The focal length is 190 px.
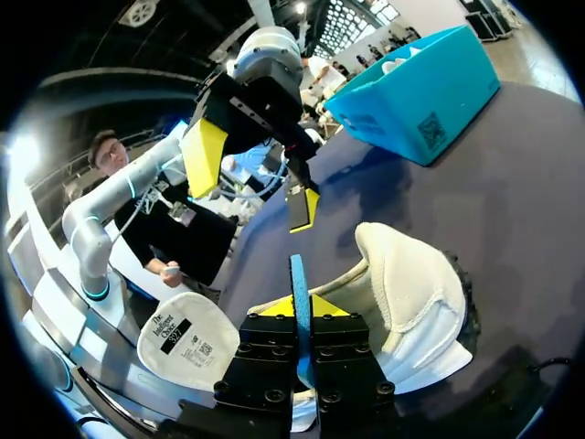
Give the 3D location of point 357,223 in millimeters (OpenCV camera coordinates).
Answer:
(80, -2, 286)

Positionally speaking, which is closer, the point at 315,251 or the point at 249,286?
the point at 315,251

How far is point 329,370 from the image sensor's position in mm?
54

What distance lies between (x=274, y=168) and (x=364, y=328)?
8.649ft

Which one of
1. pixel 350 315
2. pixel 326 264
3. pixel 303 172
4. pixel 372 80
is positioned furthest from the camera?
pixel 372 80

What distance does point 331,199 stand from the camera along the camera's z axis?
0.40 m

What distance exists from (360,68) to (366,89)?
8308 millimetres

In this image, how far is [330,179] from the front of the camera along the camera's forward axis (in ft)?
1.55

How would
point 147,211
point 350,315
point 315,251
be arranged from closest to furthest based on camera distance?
point 350,315
point 315,251
point 147,211

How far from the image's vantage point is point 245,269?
547 mm

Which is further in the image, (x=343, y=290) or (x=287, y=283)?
(x=287, y=283)

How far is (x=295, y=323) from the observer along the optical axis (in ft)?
0.27

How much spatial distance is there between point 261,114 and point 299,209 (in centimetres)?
10.2

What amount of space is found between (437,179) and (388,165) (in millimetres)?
117

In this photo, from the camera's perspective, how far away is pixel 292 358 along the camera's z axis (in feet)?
0.21

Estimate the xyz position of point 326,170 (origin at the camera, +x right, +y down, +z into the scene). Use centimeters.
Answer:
(6.1, -15.6, 53.6)

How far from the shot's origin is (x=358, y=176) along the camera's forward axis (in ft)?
1.22

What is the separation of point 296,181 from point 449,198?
179 millimetres

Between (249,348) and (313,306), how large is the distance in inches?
1.63

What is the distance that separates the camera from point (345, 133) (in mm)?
632

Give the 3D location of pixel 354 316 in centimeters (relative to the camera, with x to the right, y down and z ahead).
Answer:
(2.3, 4.4, 8.2)

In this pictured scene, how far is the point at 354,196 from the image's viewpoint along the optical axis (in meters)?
0.34

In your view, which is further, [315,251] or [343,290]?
[315,251]
